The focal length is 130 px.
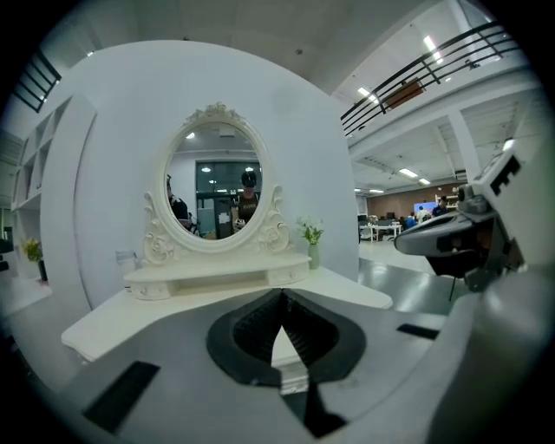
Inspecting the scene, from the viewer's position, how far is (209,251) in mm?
499

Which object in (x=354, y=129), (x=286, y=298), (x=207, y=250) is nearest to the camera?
(x=286, y=298)

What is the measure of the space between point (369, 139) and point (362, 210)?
3015mm

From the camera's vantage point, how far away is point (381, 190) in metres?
3.993

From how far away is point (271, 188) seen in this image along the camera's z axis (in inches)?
22.97

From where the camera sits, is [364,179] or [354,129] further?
[364,179]

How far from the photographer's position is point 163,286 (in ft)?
1.132

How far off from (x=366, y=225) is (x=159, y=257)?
555.8 centimetres

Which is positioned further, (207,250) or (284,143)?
(284,143)

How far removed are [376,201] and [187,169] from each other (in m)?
6.083

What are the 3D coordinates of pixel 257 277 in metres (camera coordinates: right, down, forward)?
(-0.088, 0.235, 0.523)

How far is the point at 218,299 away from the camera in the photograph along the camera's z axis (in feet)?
1.269

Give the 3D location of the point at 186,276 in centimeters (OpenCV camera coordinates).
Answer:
(-31.7, 18.9, 37.6)

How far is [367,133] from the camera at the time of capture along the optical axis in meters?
2.065

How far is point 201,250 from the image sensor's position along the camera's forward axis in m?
0.489

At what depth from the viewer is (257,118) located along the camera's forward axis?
1.976ft

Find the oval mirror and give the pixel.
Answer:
(217,187)

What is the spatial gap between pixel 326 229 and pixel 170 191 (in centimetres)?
82.2
